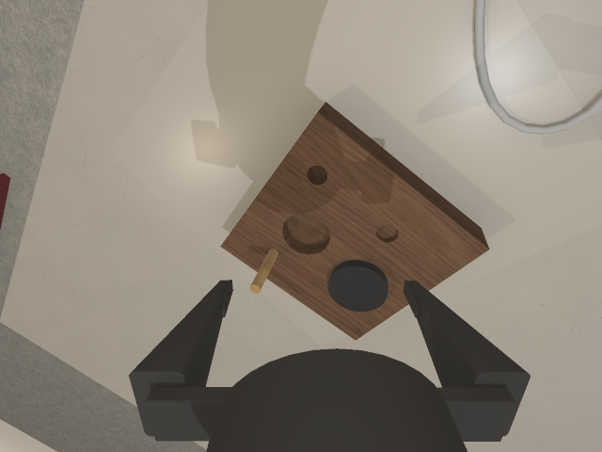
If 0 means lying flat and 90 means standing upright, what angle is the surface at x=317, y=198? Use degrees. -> 0
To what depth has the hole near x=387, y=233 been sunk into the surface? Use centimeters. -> 0.6
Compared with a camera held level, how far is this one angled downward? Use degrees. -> 55
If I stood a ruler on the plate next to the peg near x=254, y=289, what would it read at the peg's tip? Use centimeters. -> 4.7
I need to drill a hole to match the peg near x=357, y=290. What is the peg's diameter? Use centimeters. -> 5.0
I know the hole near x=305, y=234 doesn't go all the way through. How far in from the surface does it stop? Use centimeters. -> 1.4
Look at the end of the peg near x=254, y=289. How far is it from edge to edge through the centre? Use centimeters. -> 0.8
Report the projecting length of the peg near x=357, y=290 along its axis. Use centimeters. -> 0.8
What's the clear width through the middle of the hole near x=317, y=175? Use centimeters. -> 1.5
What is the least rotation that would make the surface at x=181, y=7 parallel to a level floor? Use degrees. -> 0
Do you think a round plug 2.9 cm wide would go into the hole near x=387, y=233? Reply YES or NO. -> NO.
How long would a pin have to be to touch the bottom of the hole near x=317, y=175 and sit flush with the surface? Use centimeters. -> 1.6
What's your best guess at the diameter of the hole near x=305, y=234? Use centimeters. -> 4.0
